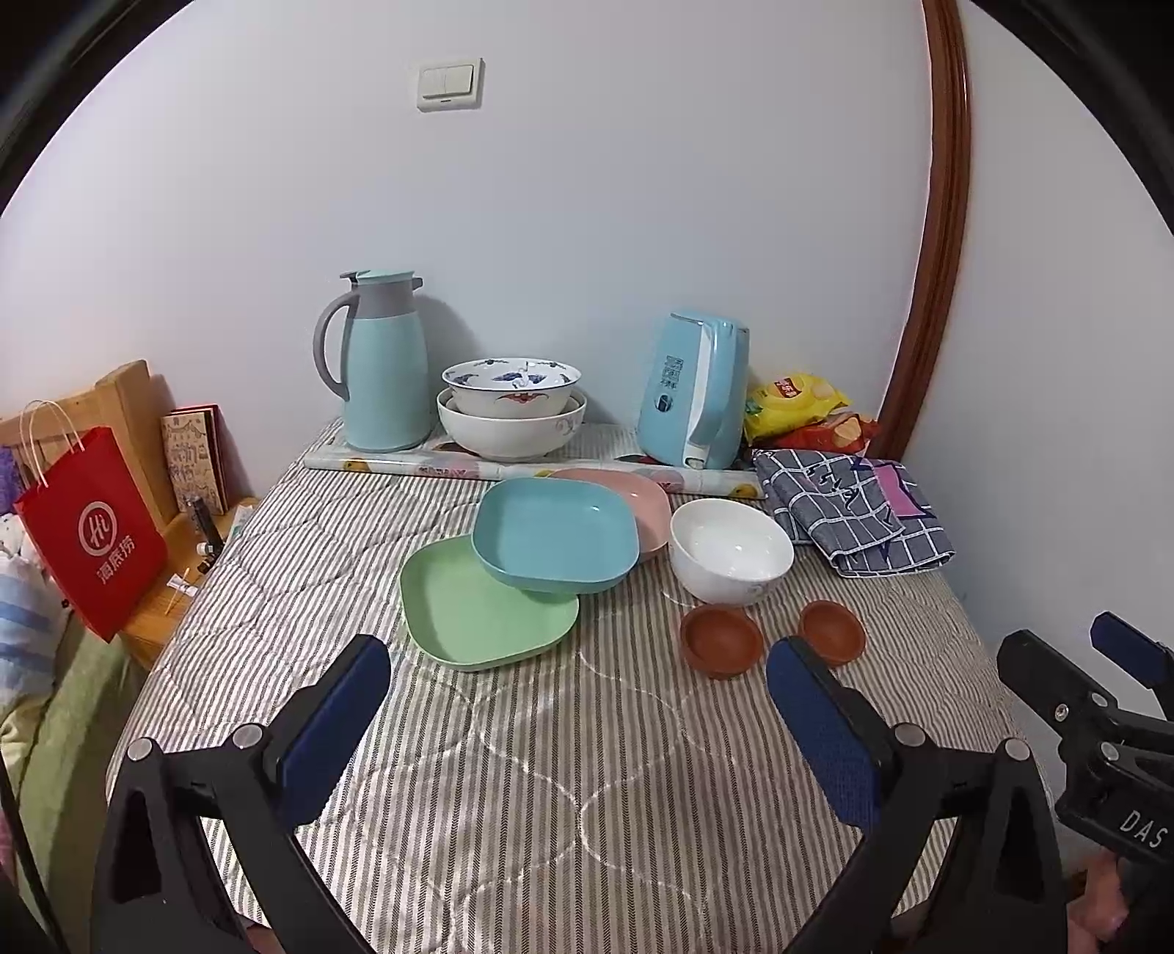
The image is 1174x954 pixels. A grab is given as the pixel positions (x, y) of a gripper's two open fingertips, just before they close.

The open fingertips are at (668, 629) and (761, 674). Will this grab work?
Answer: Yes

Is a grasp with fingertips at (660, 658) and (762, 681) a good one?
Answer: Yes

